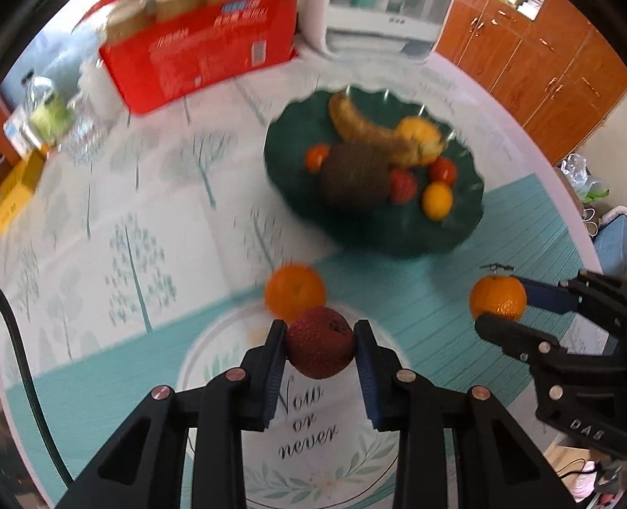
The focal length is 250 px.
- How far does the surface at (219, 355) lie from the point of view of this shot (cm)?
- 18.3 centimeters
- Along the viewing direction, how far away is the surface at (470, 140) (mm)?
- 301 millimeters
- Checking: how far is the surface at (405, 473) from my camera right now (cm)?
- 3.9 centimeters
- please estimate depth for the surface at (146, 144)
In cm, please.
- 26.1 centimeters
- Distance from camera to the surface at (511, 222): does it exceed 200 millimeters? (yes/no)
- yes
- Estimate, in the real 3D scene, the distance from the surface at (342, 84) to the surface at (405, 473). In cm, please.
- 42.0 centimeters
